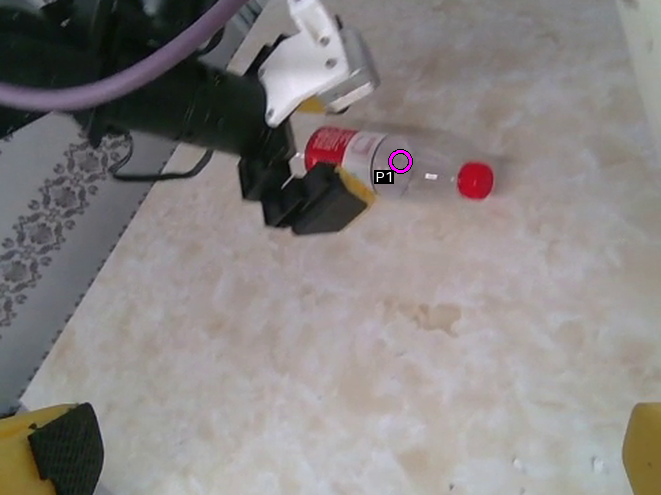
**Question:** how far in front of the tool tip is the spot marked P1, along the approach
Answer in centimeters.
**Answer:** 40.2

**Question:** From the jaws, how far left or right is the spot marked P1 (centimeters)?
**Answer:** 3.9 right

